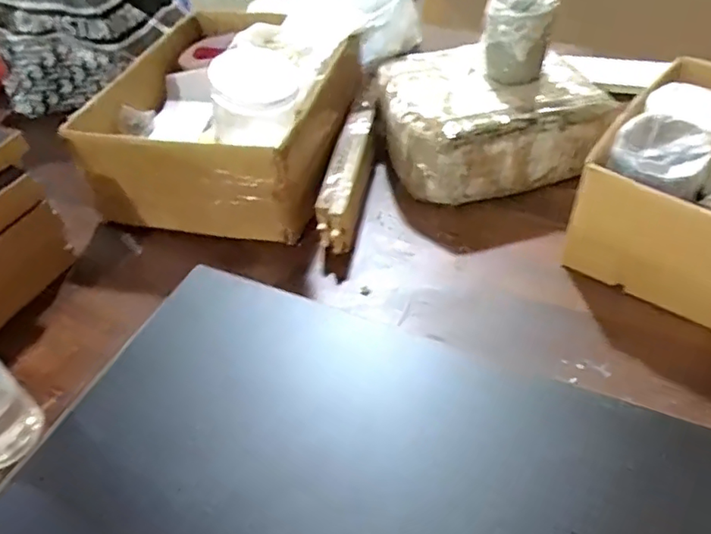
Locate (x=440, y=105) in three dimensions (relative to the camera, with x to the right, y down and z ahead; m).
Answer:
(0.092, -0.175, 0.619)

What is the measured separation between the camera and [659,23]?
1.321 meters

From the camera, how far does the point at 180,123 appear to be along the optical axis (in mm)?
708

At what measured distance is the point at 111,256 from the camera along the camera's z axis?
2.021 ft

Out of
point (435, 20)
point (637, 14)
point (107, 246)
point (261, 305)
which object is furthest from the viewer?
point (435, 20)

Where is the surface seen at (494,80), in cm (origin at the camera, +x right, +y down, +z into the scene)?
(15.4, -20.7, 63.7)

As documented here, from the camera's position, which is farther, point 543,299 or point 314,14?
point 314,14

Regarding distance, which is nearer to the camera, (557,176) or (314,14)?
(557,176)

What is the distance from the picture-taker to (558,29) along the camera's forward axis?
135.1cm

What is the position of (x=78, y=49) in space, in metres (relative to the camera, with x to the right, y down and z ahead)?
(-0.370, -0.290, 0.768)

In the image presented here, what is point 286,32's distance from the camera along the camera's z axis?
2.270ft

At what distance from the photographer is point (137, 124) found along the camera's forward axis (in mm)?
664

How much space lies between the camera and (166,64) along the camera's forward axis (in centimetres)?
72.3

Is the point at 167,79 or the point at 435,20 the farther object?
the point at 435,20

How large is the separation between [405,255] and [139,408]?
0.304 meters

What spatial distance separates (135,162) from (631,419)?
0.528 meters

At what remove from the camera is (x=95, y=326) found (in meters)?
0.587

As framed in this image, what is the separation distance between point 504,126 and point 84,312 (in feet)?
1.552

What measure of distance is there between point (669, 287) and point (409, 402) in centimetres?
25.3

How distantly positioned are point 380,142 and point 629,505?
1.539ft

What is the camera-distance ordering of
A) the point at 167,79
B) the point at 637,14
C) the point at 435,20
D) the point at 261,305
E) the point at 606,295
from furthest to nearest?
the point at 435,20
the point at 637,14
the point at 167,79
the point at 606,295
the point at 261,305

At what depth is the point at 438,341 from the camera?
549 millimetres

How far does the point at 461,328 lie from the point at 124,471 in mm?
316
